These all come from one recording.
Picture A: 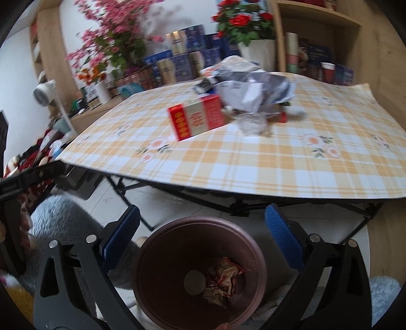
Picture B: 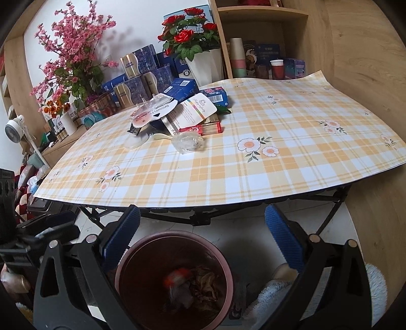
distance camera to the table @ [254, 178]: 19.3 centimetres
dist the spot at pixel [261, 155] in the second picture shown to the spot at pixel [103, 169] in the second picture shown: 31.7 centimetres
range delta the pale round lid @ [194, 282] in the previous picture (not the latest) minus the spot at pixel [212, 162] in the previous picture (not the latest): 16.7 centimetres
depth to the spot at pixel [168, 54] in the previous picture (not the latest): 83.0 centimetres
